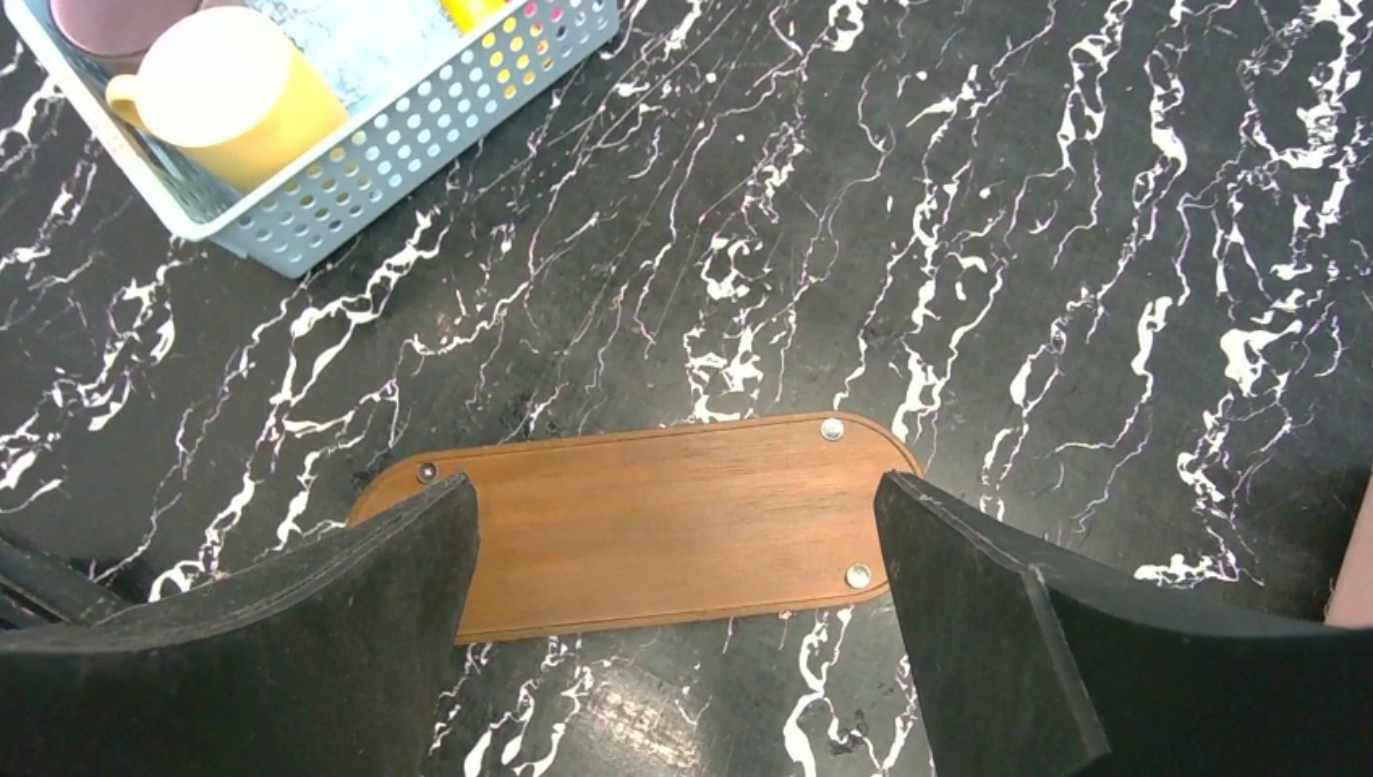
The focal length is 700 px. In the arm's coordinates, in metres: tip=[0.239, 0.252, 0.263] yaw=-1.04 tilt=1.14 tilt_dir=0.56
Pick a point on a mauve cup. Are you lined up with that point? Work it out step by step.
Mauve cup: pixel (107, 31)
Going straight down, the gripper lands at: (705, 546)
Error right in the image ≈ -0.318 m
Error up in the image ≈ 0.269 m
Image right, in the arm's axes = (cos(yaw), sin(yaw)) = (cos(-1.04), sin(-1.04)) = (0.506, -0.862)
Image up, in the arm's axes = (-sin(yaw), cos(yaw)) = (0.862, 0.506)
Move = error right · image right + error up · image up = -0.318 · (0.506, -0.862) + 0.269 · (0.862, 0.506) = (0.071, 0.410) m
Target = tip + move = (0.239, 0.252) + (0.071, 0.410) = (0.310, 0.662) m
Distance to move = √(0.071² + 0.410²) = 0.416 m
Lined up (within 0.02 m)? 0.416 ≥ 0.02, so no
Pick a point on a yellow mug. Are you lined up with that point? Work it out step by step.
Yellow mug: pixel (225, 96)
Going straight down, the gripper lands at: (705, 546)
Error right in the image ≈ -0.232 m
Error up in the image ≈ 0.213 m
Image right, in the arm's axes = (cos(yaw), sin(yaw)) = (cos(-1.04), sin(-1.04)) = (0.506, -0.862)
Image up, in the arm's axes = (-sin(yaw), cos(yaw)) = (0.862, 0.506)
Move = error right · image right + error up · image up = -0.232 · (0.506, -0.862) + 0.213 · (0.862, 0.506) = (0.066, 0.308) m
Target = tip + move = (0.239, 0.252) + (0.066, 0.308) = (0.305, 0.560) m
Distance to move = √(0.066² + 0.308²) = 0.315 m
Lined up (within 0.02 m)? 0.315 ≥ 0.02, so no
